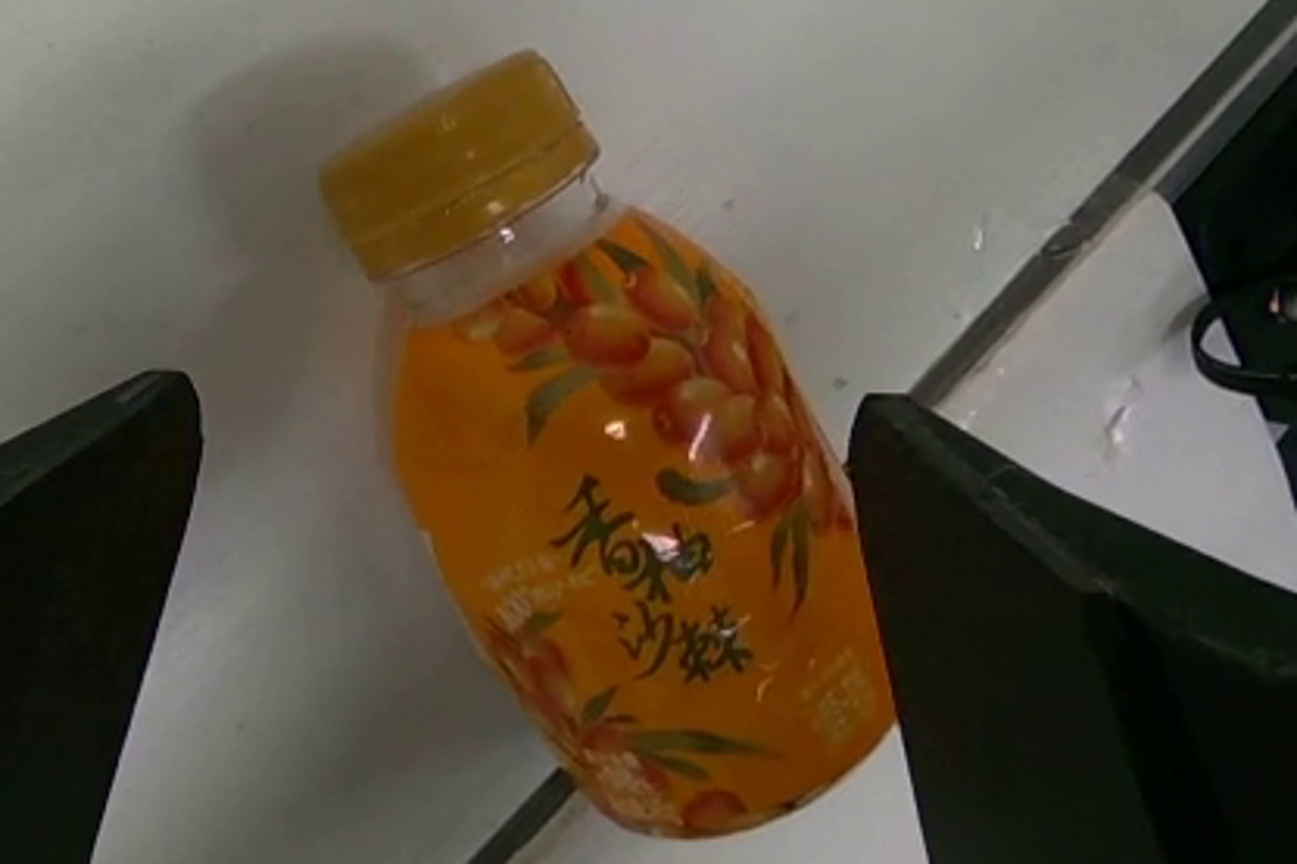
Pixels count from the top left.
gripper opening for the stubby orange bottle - 0.061 m
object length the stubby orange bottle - 0.115 m
